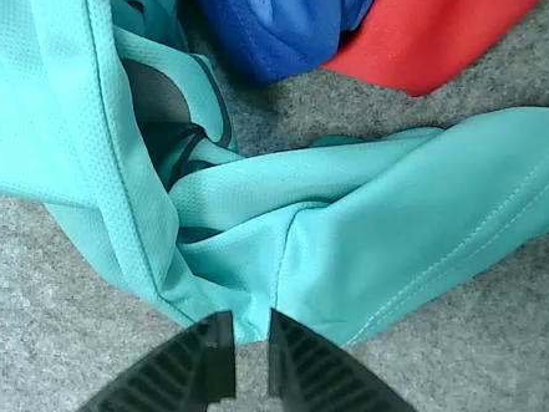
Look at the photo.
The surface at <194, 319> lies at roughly 17.5 centimetres from the camera.
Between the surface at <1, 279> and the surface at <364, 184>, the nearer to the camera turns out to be the surface at <364, 184>.
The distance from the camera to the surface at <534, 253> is 20.9 centimetres.
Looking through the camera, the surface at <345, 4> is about 15.8 centimetres away.
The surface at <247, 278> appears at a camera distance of 19.2 centimetres.
